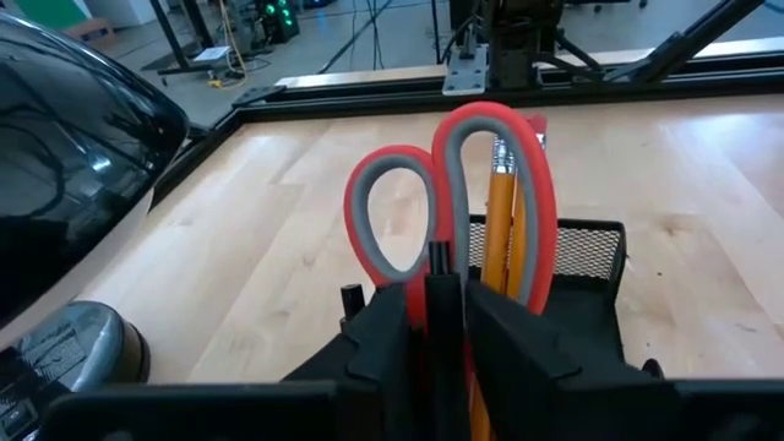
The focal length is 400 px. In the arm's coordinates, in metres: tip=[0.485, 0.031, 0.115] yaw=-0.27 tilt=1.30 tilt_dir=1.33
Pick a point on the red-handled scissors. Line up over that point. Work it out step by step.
Red-handled scissors: at (459, 196)
Spot straight below the gripper: (431, 294)
Error right in the picture ≈ 0.009 m
Error up in the picture ≈ 0.010 m
Picture right, in the arm's axes = (cos(yaw), sin(yaw)) = (cos(-0.27), sin(-0.27)) = (0.964, -0.267)
Picture up, in the arm's axes = (-sin(yaw), cos(yaw)) = (0.267, 0.964)
Move = error right × picture right + error up × picture up = 0.009 × (0.964, -0.267) + 0.010 × (0.267, 0.964) = (0.011, 0.007) m
Target = tip + move = (0.485, 0.031) + (0.011, 0.007) = (0.496, 0.038) m
Distance to move = √(0.011² + 0.007²) = 0.013 m
Already lined up (within 0.02 m)? 0.013 < 0.02, so yes
